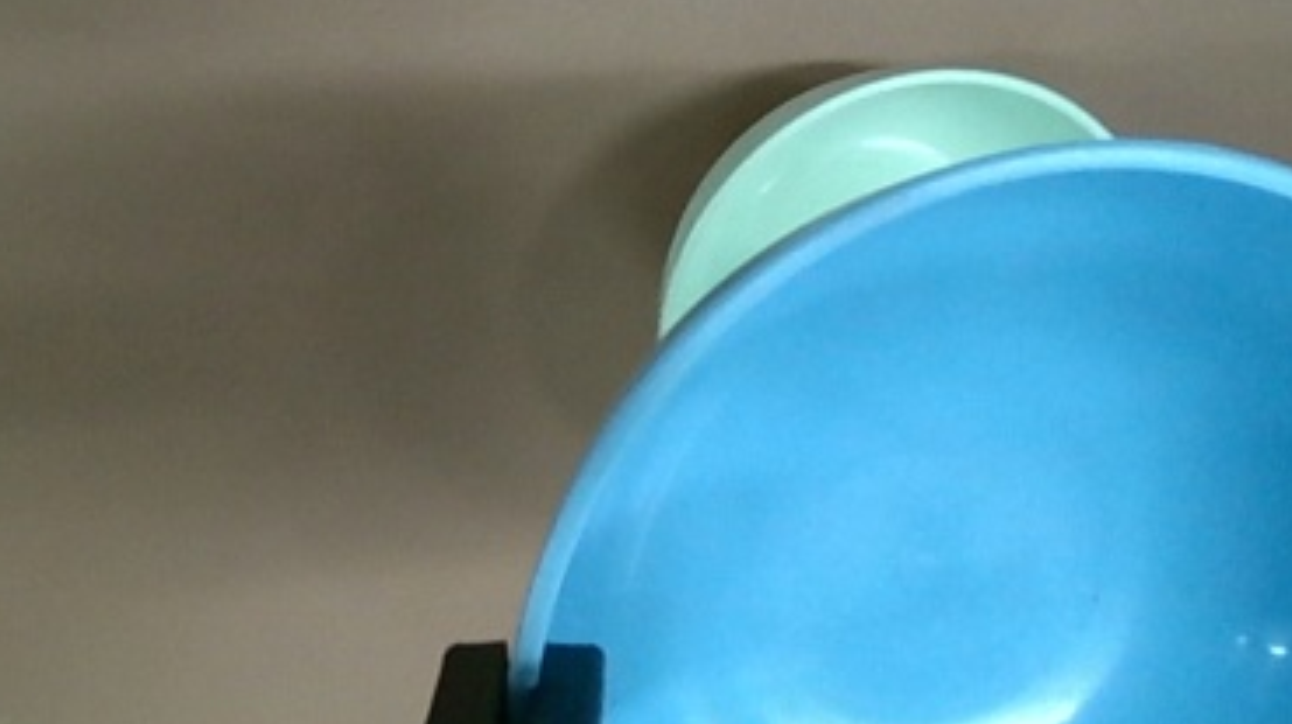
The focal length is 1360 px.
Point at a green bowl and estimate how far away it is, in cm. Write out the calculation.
Position in the image: (859, 134)
Edges: (674, 239), (1030, 82)
Apparent span = √((1030 - 674)² + (239 - 82)²) = 389 px
Actual span ≈ 9.6 cm
Depth = focal length × actual span / apparent span = 1360 × 9.6 / 389 = 33.6 cm
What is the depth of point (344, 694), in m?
0.41
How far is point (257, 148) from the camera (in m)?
0.35
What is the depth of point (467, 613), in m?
0.41
